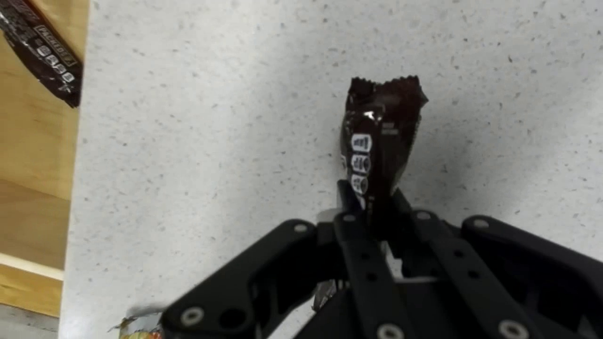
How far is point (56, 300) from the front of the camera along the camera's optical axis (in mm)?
1468

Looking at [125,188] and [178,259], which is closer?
[125,188]

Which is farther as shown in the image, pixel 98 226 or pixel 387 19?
pixel 98 226

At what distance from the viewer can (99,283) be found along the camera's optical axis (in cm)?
23.3

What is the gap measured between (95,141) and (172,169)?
0.04 meters

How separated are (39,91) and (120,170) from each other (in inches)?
8.57

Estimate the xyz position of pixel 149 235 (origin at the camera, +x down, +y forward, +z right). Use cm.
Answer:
(4.4, 21.4, -9.7)

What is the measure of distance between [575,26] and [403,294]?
15.1cm

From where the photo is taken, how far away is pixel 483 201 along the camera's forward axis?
0.648 feet

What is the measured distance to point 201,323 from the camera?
80 mm

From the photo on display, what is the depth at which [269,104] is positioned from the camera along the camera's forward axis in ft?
0.57

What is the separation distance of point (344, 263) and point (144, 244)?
16.6 cm

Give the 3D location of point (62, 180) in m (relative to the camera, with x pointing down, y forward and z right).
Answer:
(0.016, 0.376, -0.264)

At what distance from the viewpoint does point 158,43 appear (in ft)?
0.53

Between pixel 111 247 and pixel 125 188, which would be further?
pixel 111 247

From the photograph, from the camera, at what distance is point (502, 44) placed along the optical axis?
0.16m

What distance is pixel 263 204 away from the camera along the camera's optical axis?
202mm

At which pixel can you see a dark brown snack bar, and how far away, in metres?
(384, 127), 0.127 metres
